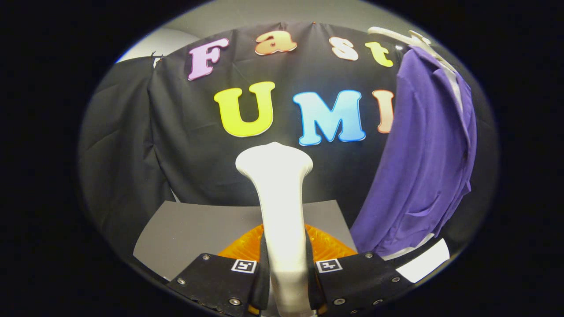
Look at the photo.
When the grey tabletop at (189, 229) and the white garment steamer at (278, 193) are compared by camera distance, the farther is the grey tabletop.
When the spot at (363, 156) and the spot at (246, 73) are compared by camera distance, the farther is the spot at (363, 156).
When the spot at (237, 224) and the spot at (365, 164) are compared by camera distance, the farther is the spot at (365, 164).
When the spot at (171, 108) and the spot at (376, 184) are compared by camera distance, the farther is the spot at (171, 108).
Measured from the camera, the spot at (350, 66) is 546 millimetres away.
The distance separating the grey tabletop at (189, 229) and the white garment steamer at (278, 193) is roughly 300 millimetres.
